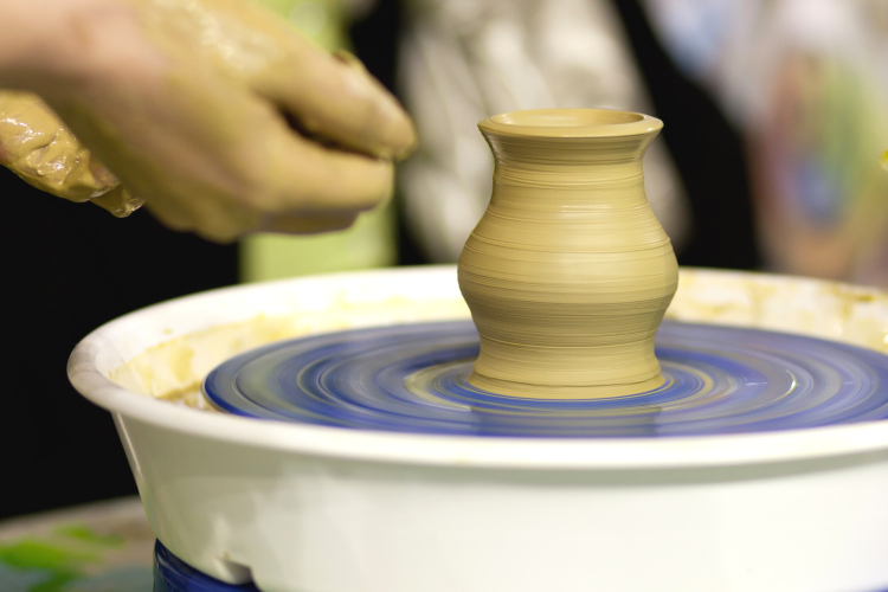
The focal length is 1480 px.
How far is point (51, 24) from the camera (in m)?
0.468
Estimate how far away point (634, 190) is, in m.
0.625
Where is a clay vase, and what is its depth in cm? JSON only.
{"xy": [567, 258], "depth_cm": 60.6}
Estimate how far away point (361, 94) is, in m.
0.495
